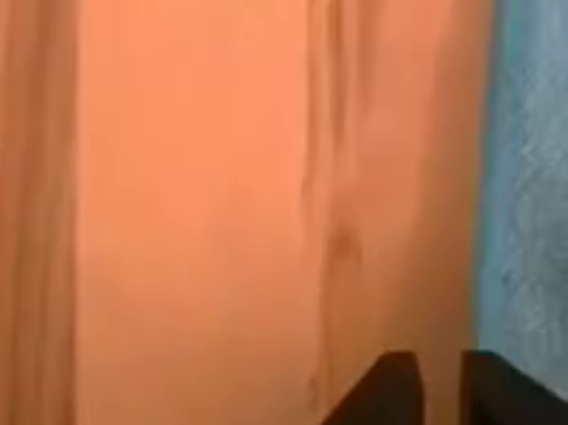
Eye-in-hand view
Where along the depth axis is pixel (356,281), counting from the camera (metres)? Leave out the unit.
0.126
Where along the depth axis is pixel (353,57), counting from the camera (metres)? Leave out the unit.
0.130
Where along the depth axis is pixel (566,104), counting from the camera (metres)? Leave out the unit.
0.120
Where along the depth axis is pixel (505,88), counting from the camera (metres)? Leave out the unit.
0.123
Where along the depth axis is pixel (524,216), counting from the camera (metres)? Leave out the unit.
0.120
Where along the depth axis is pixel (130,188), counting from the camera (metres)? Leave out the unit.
0.138
